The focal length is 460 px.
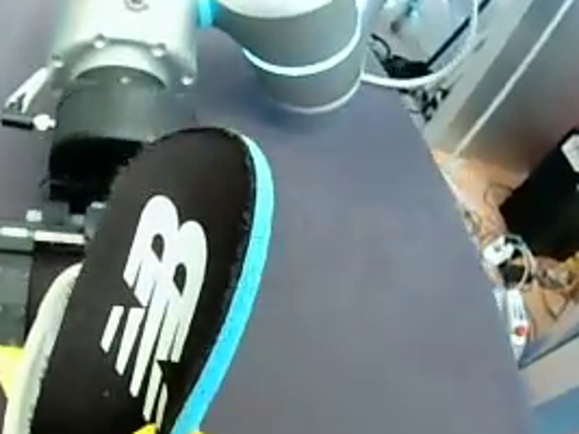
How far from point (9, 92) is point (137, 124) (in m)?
0.26

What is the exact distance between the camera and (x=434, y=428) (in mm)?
314

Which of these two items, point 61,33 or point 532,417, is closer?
point 61,33

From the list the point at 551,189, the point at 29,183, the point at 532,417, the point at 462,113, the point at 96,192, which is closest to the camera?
the point at 96,192

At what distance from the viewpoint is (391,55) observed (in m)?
2.51

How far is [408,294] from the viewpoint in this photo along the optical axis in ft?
1.25

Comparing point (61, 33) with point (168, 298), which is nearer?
point (168, 298)

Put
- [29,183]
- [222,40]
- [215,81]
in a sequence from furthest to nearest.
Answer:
[222,40] → [215,81] → [29,183]

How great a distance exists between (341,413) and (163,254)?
22.2 cm

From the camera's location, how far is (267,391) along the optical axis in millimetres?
279

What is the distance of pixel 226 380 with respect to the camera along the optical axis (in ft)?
0.89

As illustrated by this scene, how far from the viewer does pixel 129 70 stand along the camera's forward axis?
23.4 centimetres

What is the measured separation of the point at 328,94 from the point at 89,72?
0.674 feet

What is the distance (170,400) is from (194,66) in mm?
217

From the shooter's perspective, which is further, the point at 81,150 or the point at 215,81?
the point at 215,81

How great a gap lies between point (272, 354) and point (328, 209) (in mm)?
150

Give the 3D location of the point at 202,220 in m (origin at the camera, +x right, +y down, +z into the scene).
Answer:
(-0.022, 0.001, 0.117)

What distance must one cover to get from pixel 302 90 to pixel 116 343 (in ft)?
0.95

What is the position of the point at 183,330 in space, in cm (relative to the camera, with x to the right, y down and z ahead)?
(-2.6, 2.9, 11.0)

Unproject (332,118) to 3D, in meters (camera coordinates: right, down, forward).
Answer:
(0.050, -0.106, 0.492)

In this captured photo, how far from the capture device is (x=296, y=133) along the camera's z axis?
1.475ft

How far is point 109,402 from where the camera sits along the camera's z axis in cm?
11.0

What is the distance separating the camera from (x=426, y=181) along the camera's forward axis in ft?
1.61
